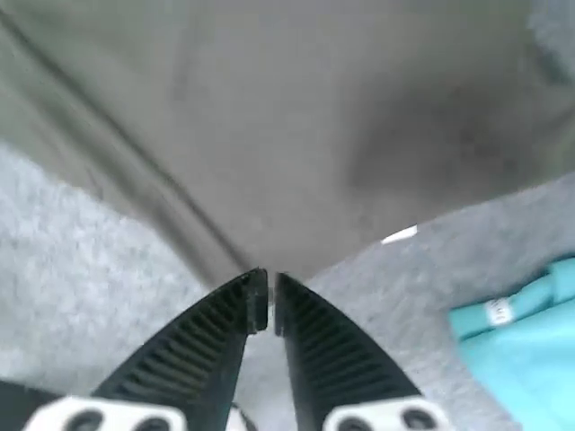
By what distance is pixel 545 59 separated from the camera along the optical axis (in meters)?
0.147

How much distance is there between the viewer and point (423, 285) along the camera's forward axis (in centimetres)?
20.6

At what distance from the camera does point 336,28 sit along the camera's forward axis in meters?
0.146

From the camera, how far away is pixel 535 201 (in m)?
0.176

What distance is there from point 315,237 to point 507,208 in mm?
86

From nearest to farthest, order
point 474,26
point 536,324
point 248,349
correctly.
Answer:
1. point 474,26
2. point 536,324
3. point 248,349

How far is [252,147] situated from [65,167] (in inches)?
3.40

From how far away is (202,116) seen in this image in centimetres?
16.6

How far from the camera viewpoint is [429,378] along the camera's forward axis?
0.243 metres

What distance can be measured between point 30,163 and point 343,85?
0.143 meters

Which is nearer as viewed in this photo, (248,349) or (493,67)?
(493,67)

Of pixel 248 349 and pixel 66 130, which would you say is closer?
pixel 66 130

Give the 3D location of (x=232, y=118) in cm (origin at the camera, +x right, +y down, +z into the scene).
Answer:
(-2.6, -4.0, 16.6)

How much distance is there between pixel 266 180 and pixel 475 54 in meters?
0.095

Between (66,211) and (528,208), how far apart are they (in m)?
0.213

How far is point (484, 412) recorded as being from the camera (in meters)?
0.257

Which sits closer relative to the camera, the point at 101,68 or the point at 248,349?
the point at 101,68

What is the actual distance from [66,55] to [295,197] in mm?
107

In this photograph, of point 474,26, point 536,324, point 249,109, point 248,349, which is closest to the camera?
point 474,26

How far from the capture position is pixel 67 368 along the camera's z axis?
0.261 meters

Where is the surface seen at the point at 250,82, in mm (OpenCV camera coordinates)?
(-18, -52, 158)

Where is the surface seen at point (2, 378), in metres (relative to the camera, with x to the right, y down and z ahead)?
(-0.199, 0.110, 0.272)

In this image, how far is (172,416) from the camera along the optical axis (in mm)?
73
